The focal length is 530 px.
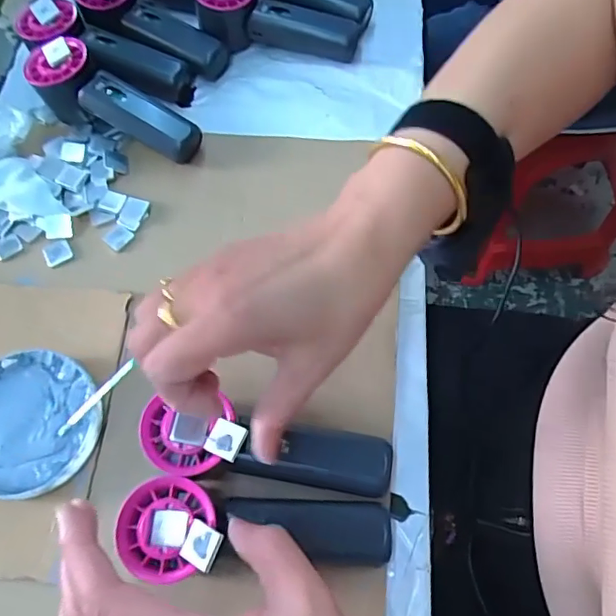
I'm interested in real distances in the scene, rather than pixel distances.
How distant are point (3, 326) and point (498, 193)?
1.203 ft

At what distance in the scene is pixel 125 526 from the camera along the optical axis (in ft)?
1.013

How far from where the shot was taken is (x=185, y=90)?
0.518 metres

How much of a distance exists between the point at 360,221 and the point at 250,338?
79mm

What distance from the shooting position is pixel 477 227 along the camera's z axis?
0.311 m

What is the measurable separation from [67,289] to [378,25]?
15.33 inches

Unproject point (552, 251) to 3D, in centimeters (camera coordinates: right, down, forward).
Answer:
(47.9, -11.0, 104.0)

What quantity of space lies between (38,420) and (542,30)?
1.339 feet

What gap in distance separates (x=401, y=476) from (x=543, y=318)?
0.308 meters

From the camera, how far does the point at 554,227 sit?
4.319 ft

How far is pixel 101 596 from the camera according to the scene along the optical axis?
21.8 centimetres

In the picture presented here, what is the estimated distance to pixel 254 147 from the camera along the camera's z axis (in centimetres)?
48.1

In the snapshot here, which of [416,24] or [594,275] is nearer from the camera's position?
[416,24]

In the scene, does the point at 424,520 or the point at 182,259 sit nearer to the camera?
the point at 424,520

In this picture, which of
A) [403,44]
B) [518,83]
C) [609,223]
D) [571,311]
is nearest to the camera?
[518,83]

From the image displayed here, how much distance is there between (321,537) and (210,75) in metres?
0.426

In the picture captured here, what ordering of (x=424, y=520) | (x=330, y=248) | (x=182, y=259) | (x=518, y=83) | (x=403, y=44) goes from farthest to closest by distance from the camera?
(x=403, y=44)
(x=182, y=259)
(x=424, y=520)
(x=518, y=83)
(x=330, y=248)

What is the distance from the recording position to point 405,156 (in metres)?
0.271

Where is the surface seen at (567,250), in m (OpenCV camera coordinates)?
(0.506, -0.112, 1.037)

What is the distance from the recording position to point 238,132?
1.599ft

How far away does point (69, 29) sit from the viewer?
489 mm

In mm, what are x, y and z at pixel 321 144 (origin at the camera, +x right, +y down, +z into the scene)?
(12, -148, 479)

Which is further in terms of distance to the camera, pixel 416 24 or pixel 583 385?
pixel 416 24
